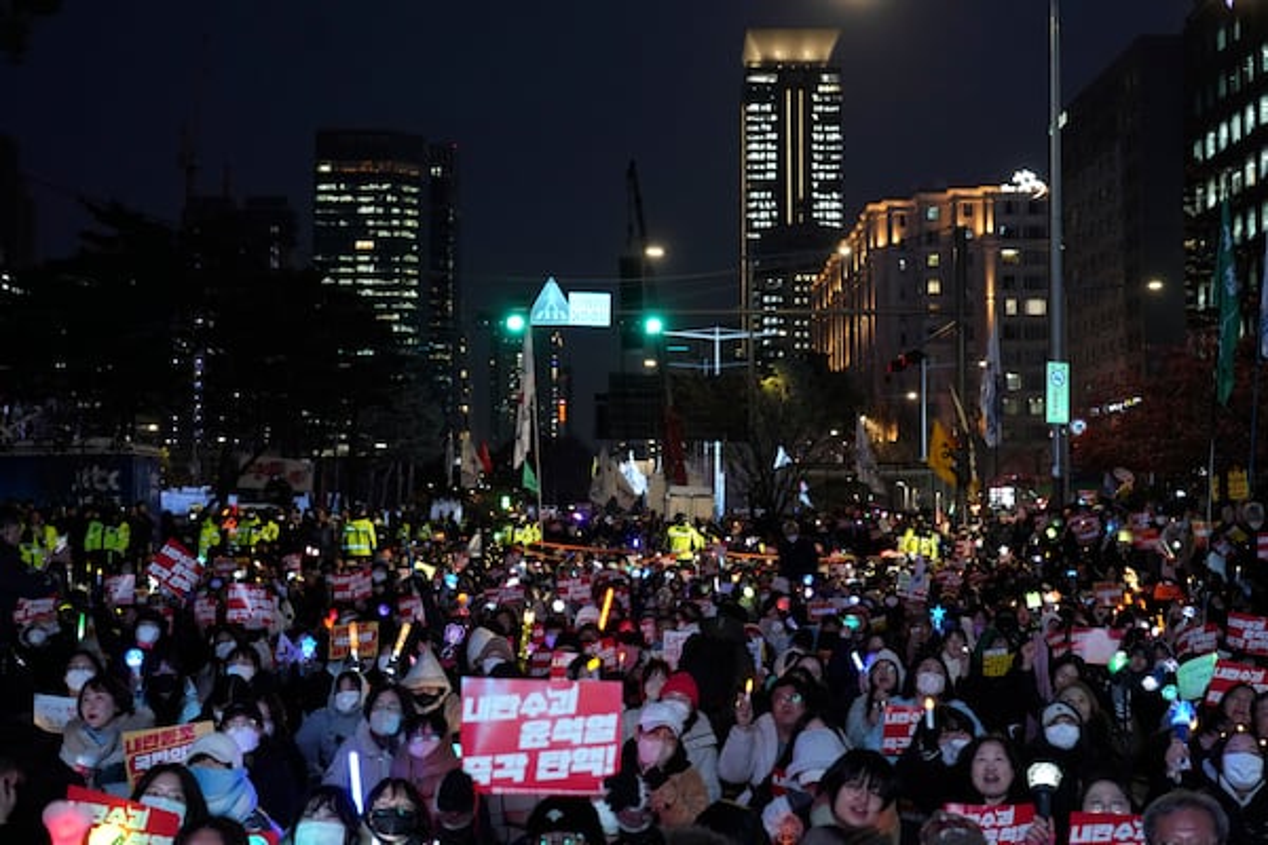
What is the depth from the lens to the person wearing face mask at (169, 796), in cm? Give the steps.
Edge pixels: (143, 774), (207, 815)
Actual size across the line of sight ≈ 30.4 cm
Size in the image = √((207 - 143)² + (815 - 774)²) = 76 px
Focal length ≈ 1820 px
Depth = focal length × actual size / size in the image = 1820 × 30.4 / 76 = 728.0 cm
